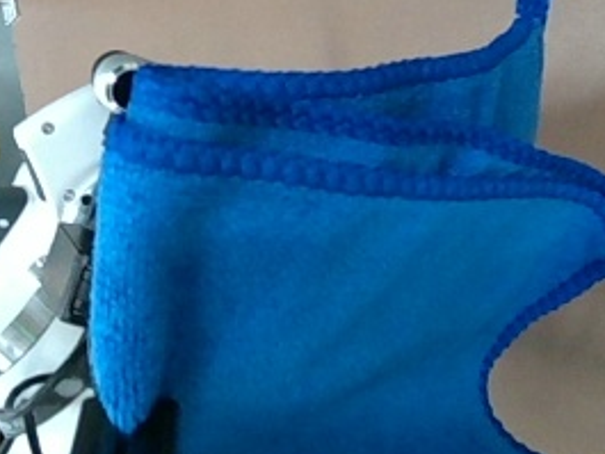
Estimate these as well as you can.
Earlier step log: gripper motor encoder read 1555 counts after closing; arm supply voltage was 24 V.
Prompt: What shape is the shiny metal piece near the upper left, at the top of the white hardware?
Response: Round, like a ring

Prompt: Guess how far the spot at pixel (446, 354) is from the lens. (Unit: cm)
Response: 17

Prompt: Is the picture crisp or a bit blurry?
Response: A bit blurry

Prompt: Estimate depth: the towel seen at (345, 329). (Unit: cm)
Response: 16

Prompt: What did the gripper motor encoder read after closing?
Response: The gripper motor encoder read 1555 counts after closing.

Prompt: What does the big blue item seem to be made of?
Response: Soft, fuzzy fabric

